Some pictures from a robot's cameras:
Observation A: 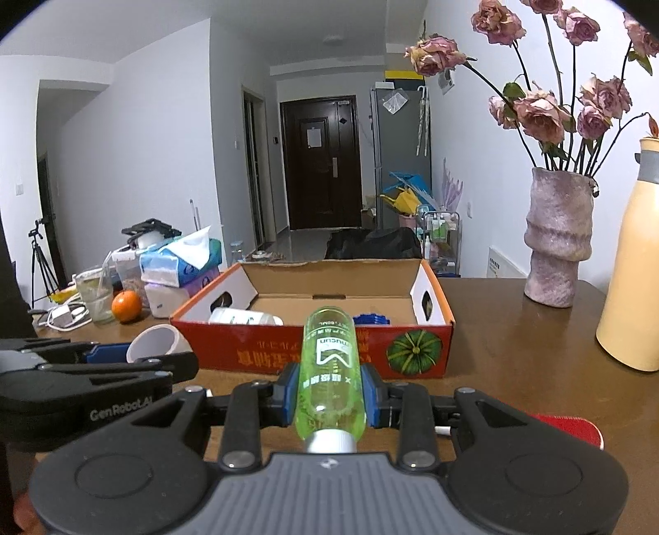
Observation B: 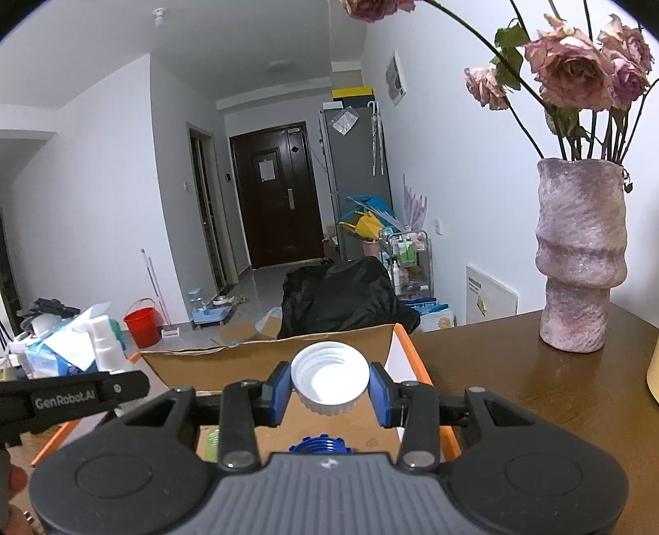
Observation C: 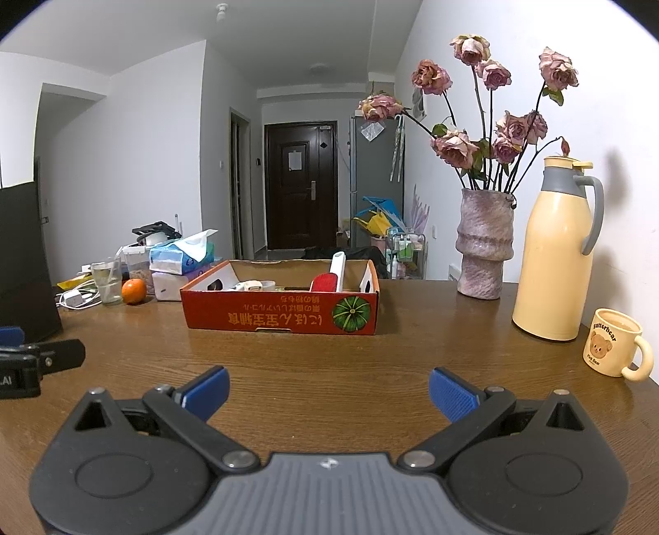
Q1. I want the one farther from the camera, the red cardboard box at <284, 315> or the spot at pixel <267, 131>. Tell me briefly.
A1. The spot at pixel <267, 131>.

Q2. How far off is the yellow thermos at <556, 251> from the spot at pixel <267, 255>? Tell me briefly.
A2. About 452.6 centimetres, straight-line.

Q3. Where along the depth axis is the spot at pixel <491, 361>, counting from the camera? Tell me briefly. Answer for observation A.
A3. Somewhere near 34.2 centimetres.

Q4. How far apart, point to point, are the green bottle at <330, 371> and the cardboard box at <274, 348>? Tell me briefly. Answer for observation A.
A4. Somewhere around 21.4 centimetres.

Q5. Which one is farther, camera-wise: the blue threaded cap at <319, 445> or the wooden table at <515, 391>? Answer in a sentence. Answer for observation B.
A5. That's the wooden table.

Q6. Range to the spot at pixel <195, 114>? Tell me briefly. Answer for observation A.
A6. 226.6 centimetres or so.

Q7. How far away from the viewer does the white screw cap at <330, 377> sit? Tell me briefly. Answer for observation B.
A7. Around 13.4 centimetres.

